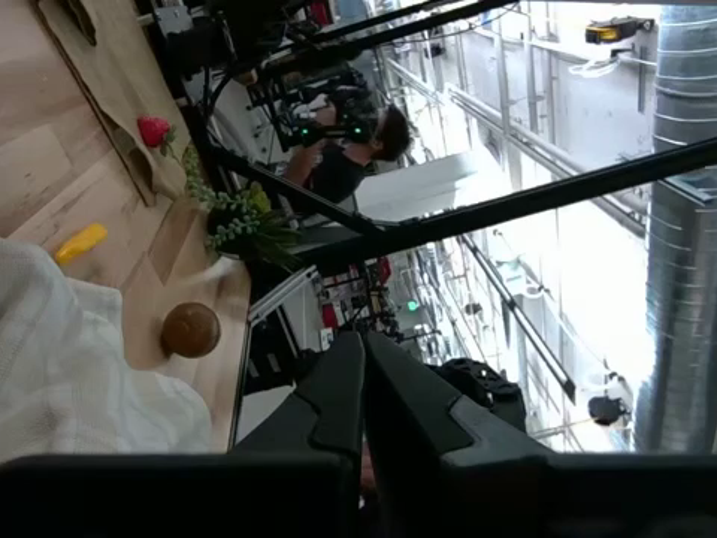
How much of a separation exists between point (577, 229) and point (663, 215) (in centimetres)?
135.7

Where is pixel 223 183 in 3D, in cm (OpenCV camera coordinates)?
(-21.1, -13.4, 74.2)

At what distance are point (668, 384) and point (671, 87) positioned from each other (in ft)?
5.369

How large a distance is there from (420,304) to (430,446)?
173.39 inches

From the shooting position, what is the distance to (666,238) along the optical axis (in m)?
2.378

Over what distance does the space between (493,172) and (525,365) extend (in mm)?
1749

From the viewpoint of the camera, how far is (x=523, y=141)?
3914mm

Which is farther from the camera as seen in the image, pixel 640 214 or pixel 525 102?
pixel 525 102

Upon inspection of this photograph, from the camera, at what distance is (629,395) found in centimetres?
354.2

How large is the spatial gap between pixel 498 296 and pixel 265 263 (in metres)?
3.913

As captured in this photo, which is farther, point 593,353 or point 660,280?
point 593,353

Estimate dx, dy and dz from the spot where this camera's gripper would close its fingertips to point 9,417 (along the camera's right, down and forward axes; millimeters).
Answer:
(-146, 41, 78)

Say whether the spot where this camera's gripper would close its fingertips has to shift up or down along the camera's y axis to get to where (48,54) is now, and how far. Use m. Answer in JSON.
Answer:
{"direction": "up", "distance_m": 0.190}

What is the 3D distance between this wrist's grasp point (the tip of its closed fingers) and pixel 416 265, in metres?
4.508

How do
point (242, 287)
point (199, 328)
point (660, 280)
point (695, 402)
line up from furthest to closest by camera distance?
point (695, 402), point (660, 280), point (242, 287), point (199, 328)

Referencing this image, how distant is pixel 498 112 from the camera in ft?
13.780

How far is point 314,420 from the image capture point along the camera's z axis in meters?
0.065

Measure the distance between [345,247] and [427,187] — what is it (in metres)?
3.442

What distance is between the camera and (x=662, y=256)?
8.031 ft

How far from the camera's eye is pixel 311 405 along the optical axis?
0.069 m

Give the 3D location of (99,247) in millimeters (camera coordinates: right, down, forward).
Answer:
(-206, -17, 369)

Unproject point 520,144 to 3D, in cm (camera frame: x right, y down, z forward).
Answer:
(128.3, -99.4, 395.5)

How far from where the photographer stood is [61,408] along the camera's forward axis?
18.9 cm

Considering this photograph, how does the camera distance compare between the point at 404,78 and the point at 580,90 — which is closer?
the point at 580,90

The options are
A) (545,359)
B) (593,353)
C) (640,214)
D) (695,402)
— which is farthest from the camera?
(545,359)

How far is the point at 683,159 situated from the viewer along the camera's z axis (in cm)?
77.4

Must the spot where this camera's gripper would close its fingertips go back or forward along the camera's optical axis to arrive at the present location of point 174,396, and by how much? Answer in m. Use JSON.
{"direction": "forward", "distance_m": 0.206}
